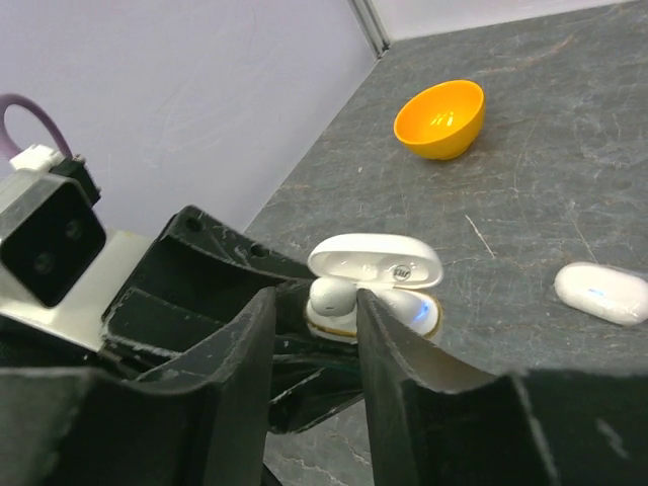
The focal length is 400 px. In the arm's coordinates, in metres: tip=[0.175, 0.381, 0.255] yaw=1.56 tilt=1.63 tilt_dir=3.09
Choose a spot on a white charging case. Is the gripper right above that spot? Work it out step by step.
White charging case: at (379, 262)
Where the gripper would land: (324, 306)
Error right in the image ≈ 0.025 m
Error up in the image ≈ 0.011 m
Image right, in the arm's axes = (cos(yaw), sin(yaw)) = (cos(1.56), sin(1.56)) = (0.011, 1.000)
Image up, in the arm's axes = (-sin(yaw), cos(yaw)) = (-1.000, 0.011)
Move = error right * image right + error up * image up = 0.025 * (0.011, 1.000) + 0.011 * (-1.000, 0.011) = (-0.011, 0.025) m
Goal = tip + move = (0.175, 0.381) + (-0.011, 0.025) = (0.164, 0.406) m
Length of the move = sqrt((-0.011)^2 + 0.025^2) = 0.027 m
Lined up (within 0.02 m)? 0.027 >= 0.02, so no
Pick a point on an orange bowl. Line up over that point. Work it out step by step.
Orange bowl: at (439, 122)
Where the gripper would land: (324, 306)
Error right in the image ≈ 0.069 m
Error up in the image ≈ 0.384 m
Image right, in the arm's axes = (cos(yaw), sin(yaw)) = (cos(1.56), sin(1.56)) = (0.011, 1.000)
Image up, in the arm's axes = (-sin(yaw), cos(yaw)) = (-1.000, 0.011)
Move = error right * image right + error up * image up = 0.069 * (0.011, 1.000) + 0.384 * (-1.000, 0.011) = (-0.383, 0.073) m
Goal = tip + move = (0.175, 0.381) + (-0.383, 0.073) = (-0.208, 0.454) m
Length of the move = sqrt((-0.383)^2 + 0.073^2) = 0.390 m
Lined up before moving (within 0.02 m)? 0.390 >= 0.02, so no
